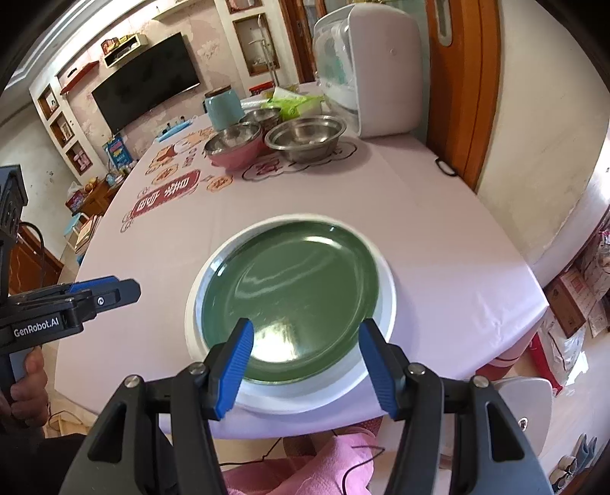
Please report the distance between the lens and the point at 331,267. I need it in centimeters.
It's roughly 22.8 centimeters from the lens.
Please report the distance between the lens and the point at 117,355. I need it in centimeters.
It's roughly 23.4 centimeters from the lens.
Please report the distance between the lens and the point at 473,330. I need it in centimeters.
It's roughly 18.0 centimeters from the lens.
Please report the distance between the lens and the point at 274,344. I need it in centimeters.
It's roughly 20.0 centimeters from the lens.
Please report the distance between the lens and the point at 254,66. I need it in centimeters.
It's roughly 148.4 centimeters from the lens.
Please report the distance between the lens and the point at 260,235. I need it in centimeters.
It's roughly 26.5 centimeters from the lens.
